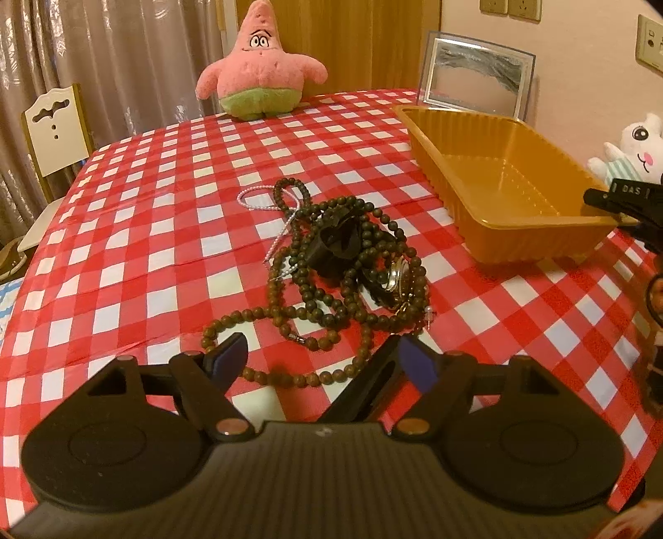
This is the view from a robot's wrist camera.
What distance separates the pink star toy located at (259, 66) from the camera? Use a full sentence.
From the viewpoint of this photo, the pink star toy located at (259, 66) is 449 millimetres away.
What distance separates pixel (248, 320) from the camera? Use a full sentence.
From the viewpoint of this photo, pixel (248, 320) is 210 millimetres away.
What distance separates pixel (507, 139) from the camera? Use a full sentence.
From the viewpoint of this photo, pixel (507, 139) is 379 millimetres away.
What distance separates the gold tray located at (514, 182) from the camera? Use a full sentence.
From the viewpoint of this photo, the gold tray located at (514, 182) is 347 millimetres away.
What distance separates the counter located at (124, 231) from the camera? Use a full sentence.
From the viewpoint of this photo, the counter located at (124, 231) is 291 millimetres away.
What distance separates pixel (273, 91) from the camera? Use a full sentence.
From the viewpoint of this photo, pixel (273, 91) is 482 millimetres away.
